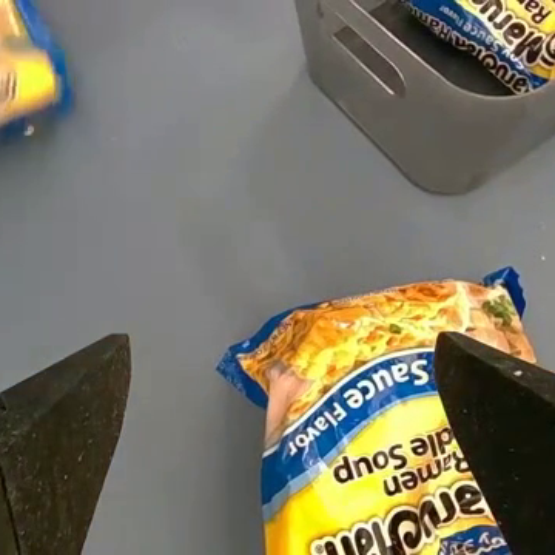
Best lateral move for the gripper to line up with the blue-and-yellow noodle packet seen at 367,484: right.
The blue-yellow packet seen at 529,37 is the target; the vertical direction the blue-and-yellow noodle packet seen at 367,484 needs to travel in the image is up.
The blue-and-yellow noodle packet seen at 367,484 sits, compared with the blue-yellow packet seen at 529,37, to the left in the photo.
